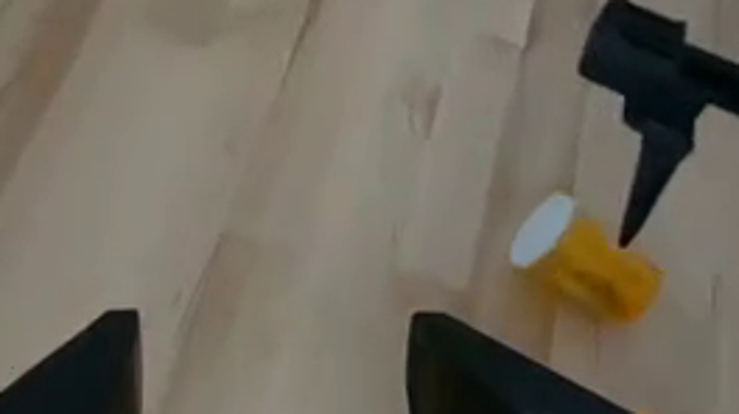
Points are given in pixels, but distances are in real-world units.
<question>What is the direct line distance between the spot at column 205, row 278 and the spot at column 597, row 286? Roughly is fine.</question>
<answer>The distance of the spot at column 205, row 278 from the spot at column 597, row 286 is about 21 centimeters.</answer>
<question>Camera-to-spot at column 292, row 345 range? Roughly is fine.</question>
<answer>The distance between the camera and the spot at column 292, row 345 comes out to 45 centimeters.</answer>
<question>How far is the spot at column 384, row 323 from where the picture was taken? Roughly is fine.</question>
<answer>The camera depth at the spot at column 384, row 323 is 48 centimeters.</answer>
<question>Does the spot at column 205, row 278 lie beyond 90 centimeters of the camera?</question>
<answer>no</answer>
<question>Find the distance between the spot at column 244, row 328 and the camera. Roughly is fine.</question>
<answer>The estimated depth of the spot at column 244, row 328 from the camera is 45 centimeters.</answer>
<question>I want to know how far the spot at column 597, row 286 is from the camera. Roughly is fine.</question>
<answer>The distance from the camera to the spot at column 597, row 286 is 50 centimeters.</answer>
